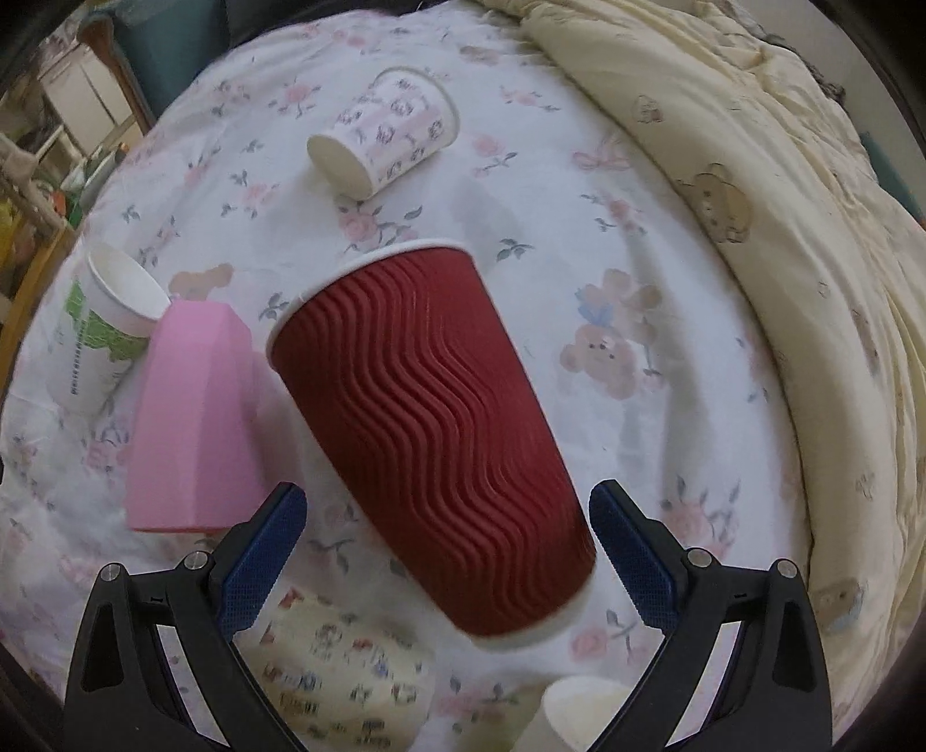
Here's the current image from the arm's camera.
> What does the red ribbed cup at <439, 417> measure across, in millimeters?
65 mm wide.
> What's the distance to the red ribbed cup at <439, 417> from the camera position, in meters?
The camera is 0.093 m from the red ribbed cup at <439, 417>.
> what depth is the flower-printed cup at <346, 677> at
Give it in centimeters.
Maybe 8.0 cm.
